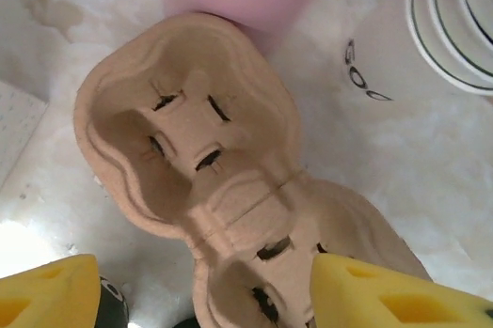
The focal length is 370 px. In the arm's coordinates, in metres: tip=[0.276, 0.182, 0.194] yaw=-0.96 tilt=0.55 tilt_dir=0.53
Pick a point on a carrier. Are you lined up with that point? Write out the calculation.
Carrier: pixel (185, 148)
Going straight down, the gripper lands at: (193, 219)
Gap right in the picture ~ -0.005 m
Gap up in the picture ~ 0.039 m
Picture right, in the arm's axes = (cos(yaw), sin(yaw)) = (cos(-0.96), sin(-0.96)) = (0.574, -0.819)
Picture up, in the arm's axes = (-sin(yaw), cos(yaw)) = (0.819, 0.574)
Move = gap right * picture right + gap up * picture up = -0.005 * (0.574, -0.819) + 0.039 * (0.819, 0.574) = (0.029, 0.026) m
New position = tip + move = (0.276, 0.182) + (0.029, 0.026) = (0.305, 0.208) m
Distance to move = sqrt(0.029**2 + 0.026**2) = 0.039 m
Lined up (within 0.02 m)? 0.039 >= 0.02, so no
